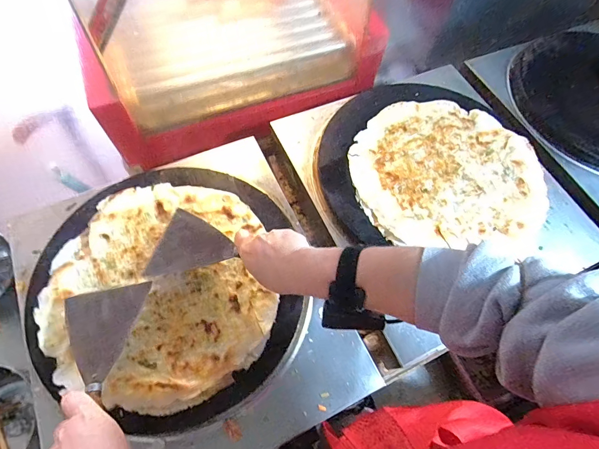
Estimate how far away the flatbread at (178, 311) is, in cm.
49.1
